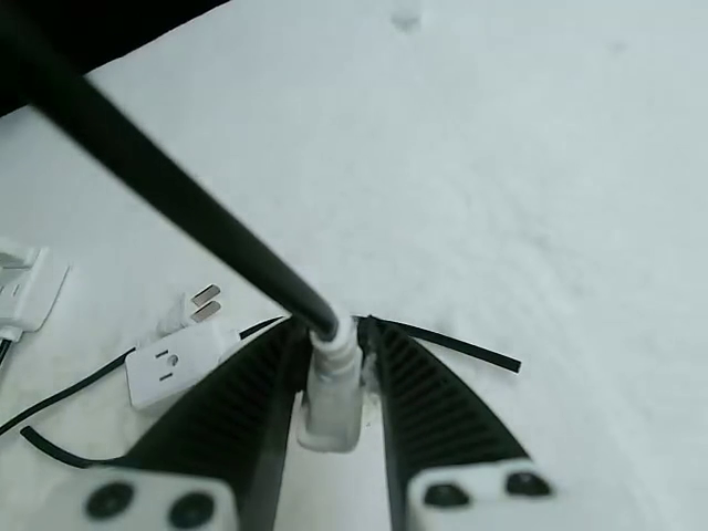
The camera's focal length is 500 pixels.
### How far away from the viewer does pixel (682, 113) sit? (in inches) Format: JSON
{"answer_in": 9.1}

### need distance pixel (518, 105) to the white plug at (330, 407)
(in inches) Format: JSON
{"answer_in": 8.0}

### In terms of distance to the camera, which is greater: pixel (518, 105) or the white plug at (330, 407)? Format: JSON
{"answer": "pixel (518, 105)"}

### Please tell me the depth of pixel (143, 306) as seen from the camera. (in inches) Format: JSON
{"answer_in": 10.7}

